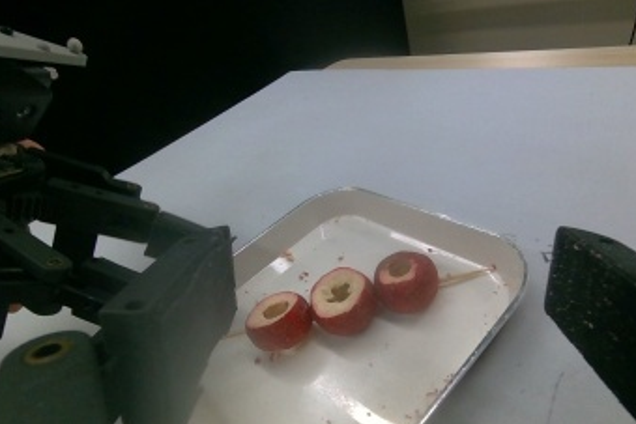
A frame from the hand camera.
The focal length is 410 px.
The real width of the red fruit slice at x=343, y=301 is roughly 1.2 in.
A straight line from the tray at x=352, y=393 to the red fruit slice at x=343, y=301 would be 1.5 in long.
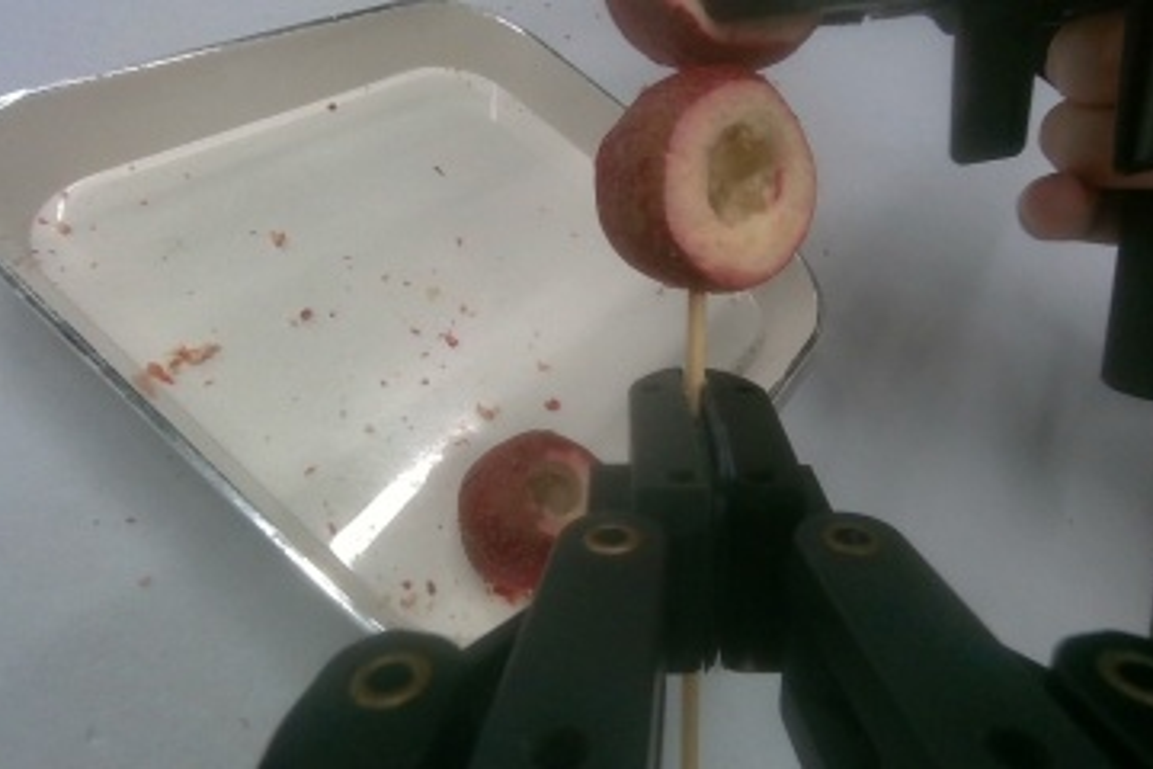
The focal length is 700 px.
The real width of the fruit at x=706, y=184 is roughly 1.1 in.
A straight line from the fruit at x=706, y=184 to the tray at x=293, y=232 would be 4.6 in long.
